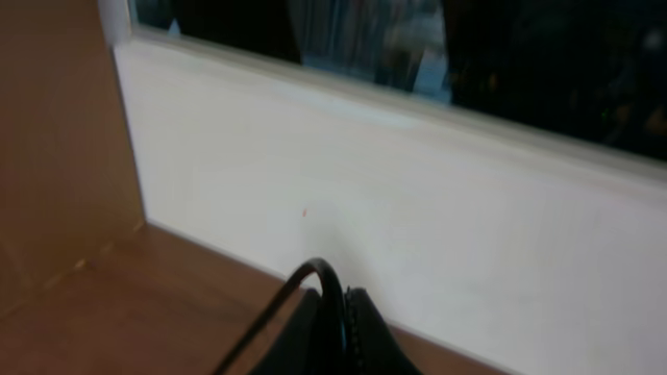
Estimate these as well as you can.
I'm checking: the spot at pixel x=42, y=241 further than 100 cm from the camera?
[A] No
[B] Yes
[A] No
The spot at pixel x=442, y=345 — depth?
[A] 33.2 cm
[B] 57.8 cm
[B] 57.8 cm
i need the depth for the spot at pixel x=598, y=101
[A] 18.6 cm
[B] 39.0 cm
[B] 39.0 cm
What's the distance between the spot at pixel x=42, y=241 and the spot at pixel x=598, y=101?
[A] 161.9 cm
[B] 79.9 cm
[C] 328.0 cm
[B] 79.9 cm
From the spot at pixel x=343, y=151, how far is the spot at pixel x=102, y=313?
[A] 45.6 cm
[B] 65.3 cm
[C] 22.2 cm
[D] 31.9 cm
[A] 45.6 cm
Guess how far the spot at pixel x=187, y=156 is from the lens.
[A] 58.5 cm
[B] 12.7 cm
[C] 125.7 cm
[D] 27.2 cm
[A] 58.5 cm
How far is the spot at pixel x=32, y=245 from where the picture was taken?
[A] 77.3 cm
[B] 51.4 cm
[B] 51.4 cm
